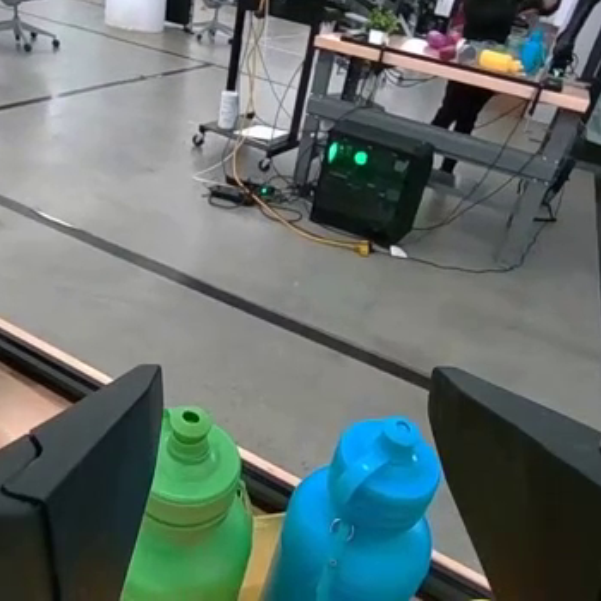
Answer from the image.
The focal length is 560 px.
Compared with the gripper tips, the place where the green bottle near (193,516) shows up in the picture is lower.
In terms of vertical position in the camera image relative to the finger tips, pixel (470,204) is further up.
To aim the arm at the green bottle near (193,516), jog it 3.1cm left and 10.8cm down.
